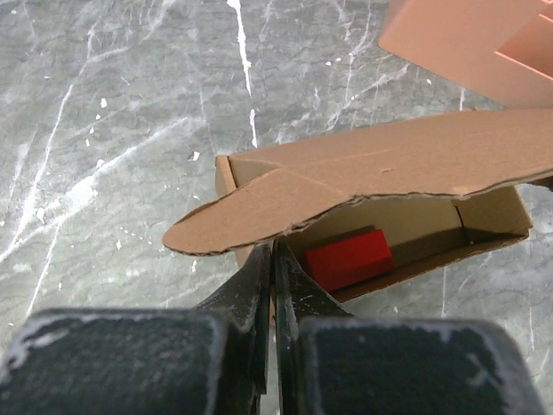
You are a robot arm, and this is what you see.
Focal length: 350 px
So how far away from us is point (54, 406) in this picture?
3.5 centimeters
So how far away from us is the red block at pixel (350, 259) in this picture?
22.5 centimeters
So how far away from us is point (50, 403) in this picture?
3.4 centimeters
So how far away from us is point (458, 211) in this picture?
27.0 centimeters
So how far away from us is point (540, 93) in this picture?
29.2 centimeters
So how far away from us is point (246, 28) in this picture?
27.6 centimeters
